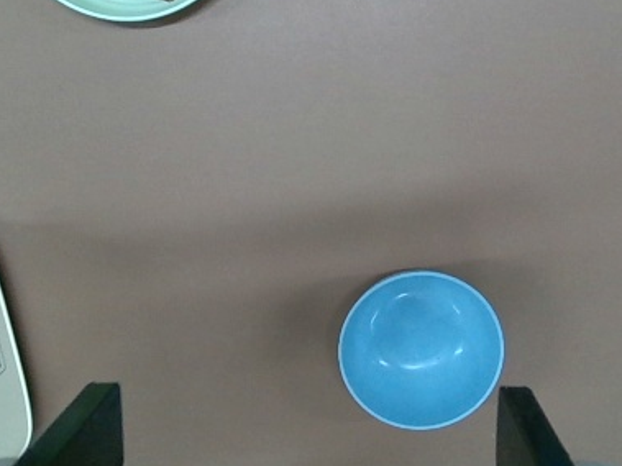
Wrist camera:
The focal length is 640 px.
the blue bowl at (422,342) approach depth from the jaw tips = 38.6 centimeters
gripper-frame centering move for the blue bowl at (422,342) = right by 7.1 centimeters / down by 13.3 centimeters
